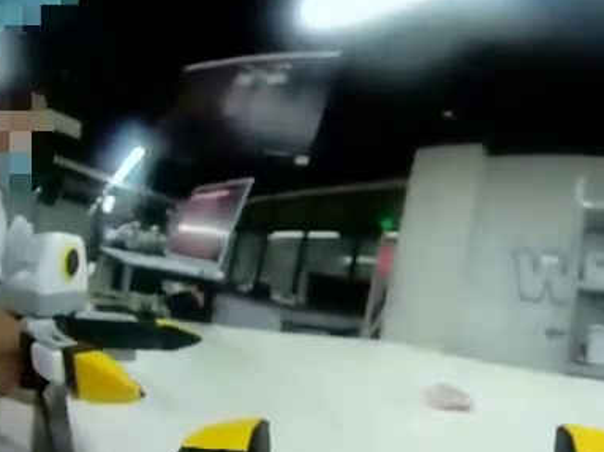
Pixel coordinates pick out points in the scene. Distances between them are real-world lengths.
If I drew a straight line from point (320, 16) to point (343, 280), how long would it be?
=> 2.70 m or so.
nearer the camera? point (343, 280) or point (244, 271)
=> Going with point (343, 280).
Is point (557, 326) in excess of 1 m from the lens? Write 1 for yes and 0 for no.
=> 1
